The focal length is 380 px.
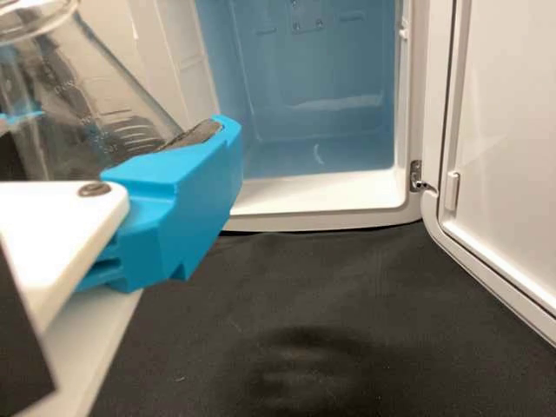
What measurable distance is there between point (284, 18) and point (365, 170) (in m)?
0.228

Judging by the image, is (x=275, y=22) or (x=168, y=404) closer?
(x=168, y=404)

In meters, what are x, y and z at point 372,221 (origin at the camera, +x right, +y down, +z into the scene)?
(0.104, 0.013, 0.401)

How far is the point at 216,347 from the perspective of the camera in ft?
1.027

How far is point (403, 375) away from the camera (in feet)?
0.857

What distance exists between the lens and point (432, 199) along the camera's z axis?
1.141 ft

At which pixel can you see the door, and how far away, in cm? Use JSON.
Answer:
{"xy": [504, 155], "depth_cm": 26.3}

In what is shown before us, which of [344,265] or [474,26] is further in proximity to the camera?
[344,265]

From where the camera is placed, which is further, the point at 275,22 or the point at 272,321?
the point at 275,22

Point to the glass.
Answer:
(78, 96)

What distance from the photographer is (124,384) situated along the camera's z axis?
30.1 centimetres

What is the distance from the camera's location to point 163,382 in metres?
0.294

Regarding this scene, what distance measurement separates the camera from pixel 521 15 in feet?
0.727

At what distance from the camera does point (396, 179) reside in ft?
1.385

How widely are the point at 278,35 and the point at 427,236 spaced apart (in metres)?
0.328

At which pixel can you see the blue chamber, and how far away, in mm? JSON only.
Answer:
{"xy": [321, 96], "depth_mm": 542}

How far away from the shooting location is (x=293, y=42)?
1.681ft

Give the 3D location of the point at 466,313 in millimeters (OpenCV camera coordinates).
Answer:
(148, 80, 294)

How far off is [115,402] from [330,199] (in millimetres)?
276

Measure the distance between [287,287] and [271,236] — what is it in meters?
0.088
